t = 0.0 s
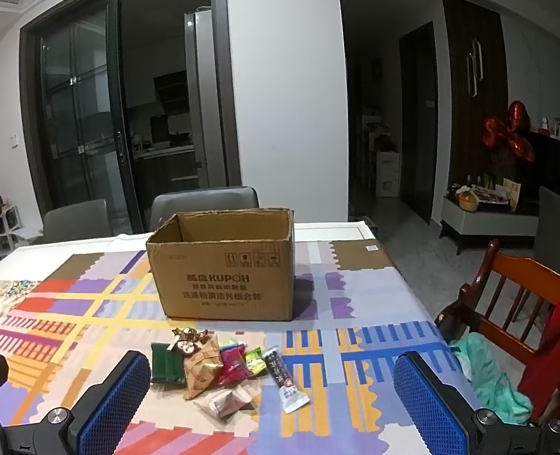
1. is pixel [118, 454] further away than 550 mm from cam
No
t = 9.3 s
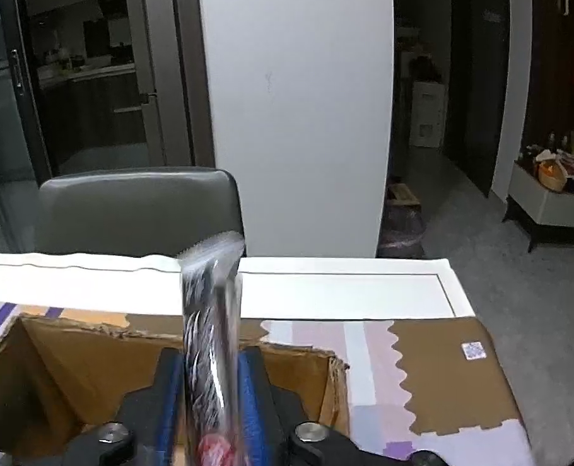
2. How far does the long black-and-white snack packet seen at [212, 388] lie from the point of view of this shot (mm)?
104 mm
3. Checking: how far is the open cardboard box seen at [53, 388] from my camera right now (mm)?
265 mm
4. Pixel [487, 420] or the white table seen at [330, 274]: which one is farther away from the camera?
The white table seen at [330, 274]
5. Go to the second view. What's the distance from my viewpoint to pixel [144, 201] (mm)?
586 mm
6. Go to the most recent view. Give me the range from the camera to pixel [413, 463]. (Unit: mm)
69 mm
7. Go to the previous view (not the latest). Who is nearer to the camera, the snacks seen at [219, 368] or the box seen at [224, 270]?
The snacks
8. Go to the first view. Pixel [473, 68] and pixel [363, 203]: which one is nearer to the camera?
Pixel [473, 68]
